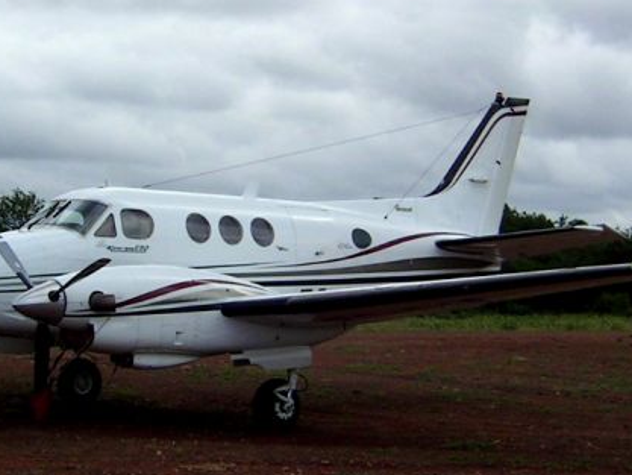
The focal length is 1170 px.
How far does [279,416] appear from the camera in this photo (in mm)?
14985

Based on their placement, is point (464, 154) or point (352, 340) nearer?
point (464, 154)

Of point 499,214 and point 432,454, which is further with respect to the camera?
point 499,214

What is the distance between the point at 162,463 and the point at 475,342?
17009mm

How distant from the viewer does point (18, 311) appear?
13663 millimetres

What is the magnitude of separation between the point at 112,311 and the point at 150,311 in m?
0.46

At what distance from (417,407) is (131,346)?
5.37 metres

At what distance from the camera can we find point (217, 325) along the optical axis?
1429 cm

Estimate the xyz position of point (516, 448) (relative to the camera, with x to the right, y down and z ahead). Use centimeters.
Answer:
(234, 247, 1385)

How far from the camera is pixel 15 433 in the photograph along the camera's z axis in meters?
13.7

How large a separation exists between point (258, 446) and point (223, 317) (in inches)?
66.8

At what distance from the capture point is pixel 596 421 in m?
16.3

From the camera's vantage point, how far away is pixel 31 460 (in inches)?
464

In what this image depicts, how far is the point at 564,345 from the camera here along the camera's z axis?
89.2 feet

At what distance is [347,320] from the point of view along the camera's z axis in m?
14.9

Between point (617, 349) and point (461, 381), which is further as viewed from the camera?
point (617, 349)

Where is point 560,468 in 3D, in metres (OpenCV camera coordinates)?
(2.58, 2.44, 12.56)

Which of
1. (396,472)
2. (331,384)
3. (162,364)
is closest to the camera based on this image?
(396,472)

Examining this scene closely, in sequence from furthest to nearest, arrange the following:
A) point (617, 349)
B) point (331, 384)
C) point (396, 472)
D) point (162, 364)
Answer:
point (617, 349) > point (331, 384) > point (162, 364) > point (396, 472)

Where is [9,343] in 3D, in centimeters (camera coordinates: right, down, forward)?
(-404, 140, 1528)

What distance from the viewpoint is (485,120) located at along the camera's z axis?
781 inches

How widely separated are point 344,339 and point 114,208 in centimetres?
1435

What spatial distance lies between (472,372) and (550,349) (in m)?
4.63
